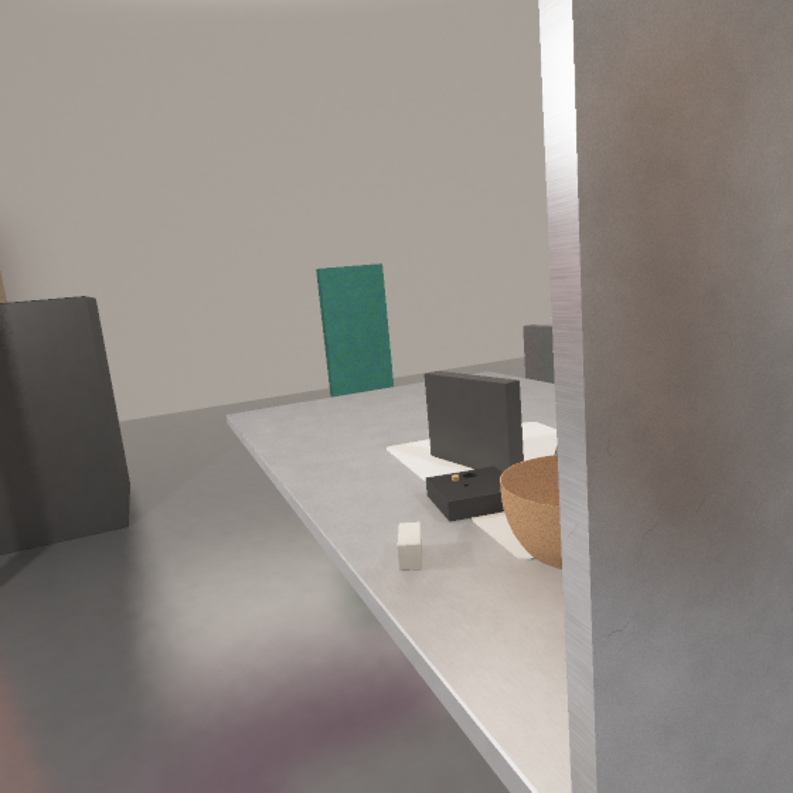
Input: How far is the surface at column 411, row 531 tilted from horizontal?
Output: 1°
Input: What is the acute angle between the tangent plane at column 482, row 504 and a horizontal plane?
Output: 90°
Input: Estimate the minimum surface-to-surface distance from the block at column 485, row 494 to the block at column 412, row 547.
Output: 2.8in
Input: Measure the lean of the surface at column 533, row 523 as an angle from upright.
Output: 6°
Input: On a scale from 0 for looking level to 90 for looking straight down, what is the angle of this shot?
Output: 11°
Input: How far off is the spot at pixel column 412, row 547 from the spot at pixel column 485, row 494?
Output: 6.6in
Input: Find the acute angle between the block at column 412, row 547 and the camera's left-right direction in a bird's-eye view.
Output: 88°
